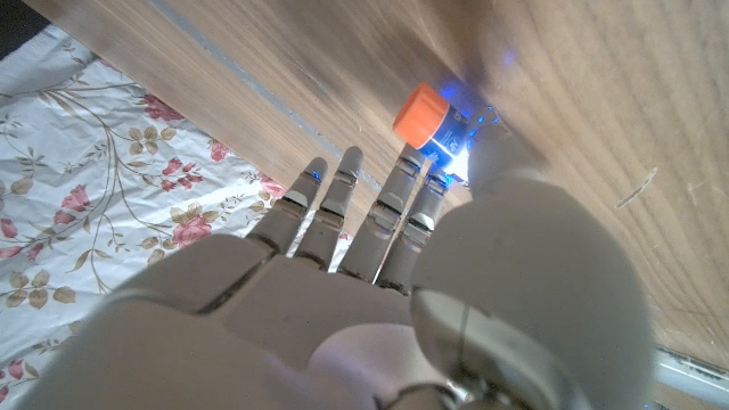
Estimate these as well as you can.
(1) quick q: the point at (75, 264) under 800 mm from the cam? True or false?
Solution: True
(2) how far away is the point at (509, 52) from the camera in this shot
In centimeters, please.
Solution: About 11.5 cm
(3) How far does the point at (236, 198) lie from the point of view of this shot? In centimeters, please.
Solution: About 45.1 cm
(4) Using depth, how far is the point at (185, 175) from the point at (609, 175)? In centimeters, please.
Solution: About 51.7 cm
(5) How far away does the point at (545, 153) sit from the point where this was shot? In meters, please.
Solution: About 0.149 m
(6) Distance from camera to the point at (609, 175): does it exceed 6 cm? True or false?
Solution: True
